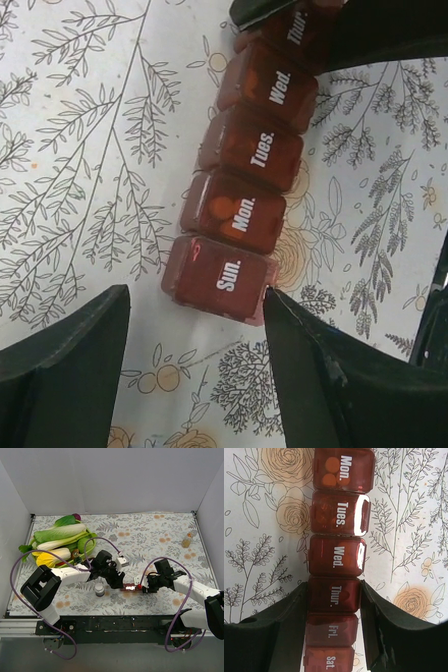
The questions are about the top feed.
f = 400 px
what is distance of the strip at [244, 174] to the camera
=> About 16 cm
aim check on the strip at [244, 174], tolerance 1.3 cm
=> No
